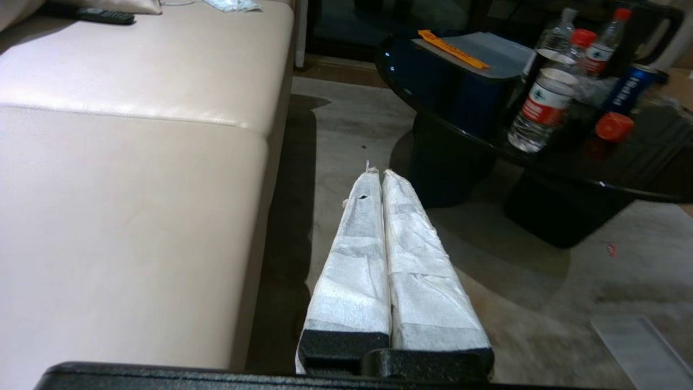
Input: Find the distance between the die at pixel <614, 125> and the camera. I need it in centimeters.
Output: Estimated at 74.5 cm.
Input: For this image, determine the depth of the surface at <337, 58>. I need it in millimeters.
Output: Estimated at 2101 mm.
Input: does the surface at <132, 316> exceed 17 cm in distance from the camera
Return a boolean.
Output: true
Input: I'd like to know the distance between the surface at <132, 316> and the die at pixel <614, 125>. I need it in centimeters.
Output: Somewhere around 91.9 cm.
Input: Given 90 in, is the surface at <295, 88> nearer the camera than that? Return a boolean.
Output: true
